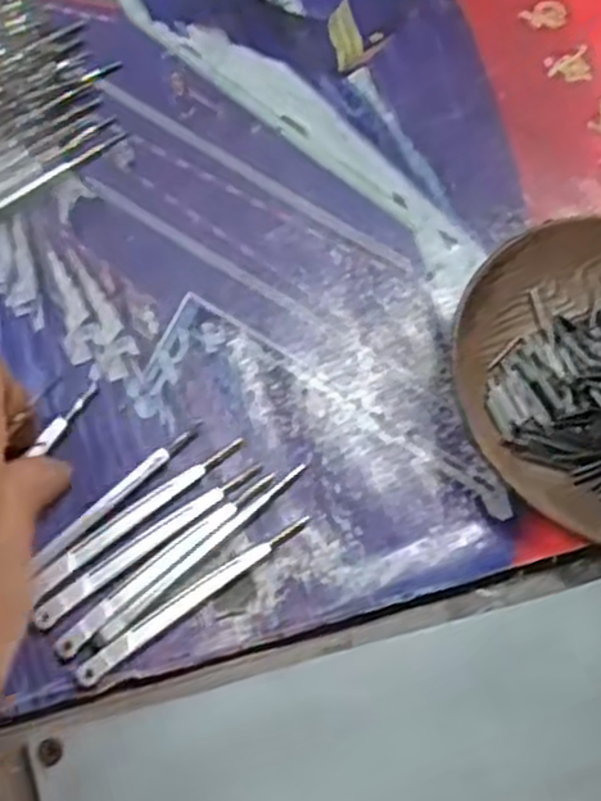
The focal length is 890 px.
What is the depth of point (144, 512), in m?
0.280
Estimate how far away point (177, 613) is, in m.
0.271
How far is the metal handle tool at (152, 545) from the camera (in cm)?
28.1
